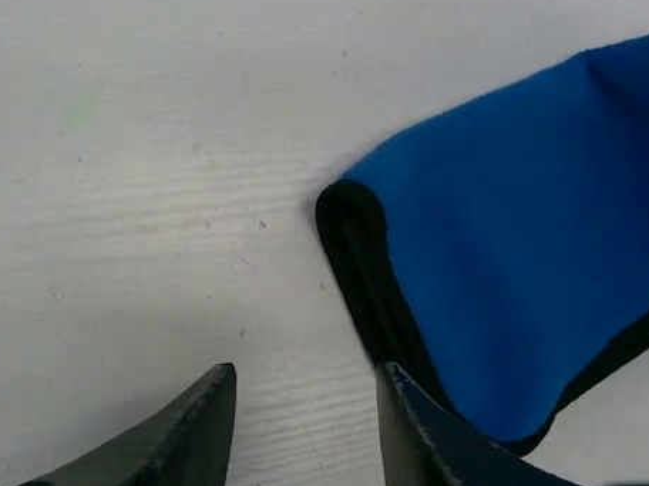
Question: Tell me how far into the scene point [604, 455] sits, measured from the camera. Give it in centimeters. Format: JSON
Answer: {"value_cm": 26}

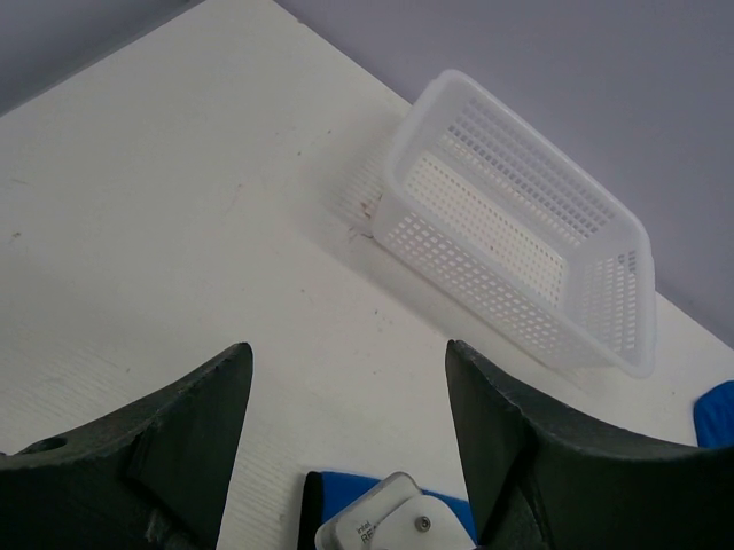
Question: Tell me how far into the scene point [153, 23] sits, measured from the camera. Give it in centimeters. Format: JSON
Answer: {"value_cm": 51}

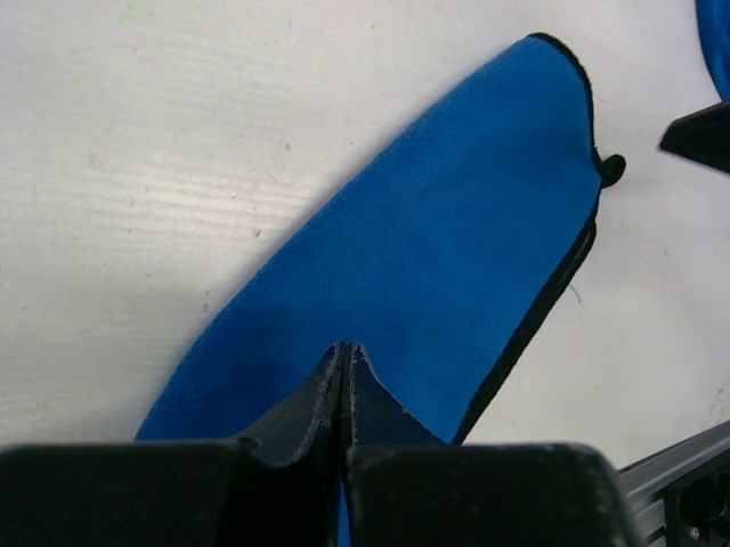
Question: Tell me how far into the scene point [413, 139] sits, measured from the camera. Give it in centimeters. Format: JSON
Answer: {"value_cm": 21}

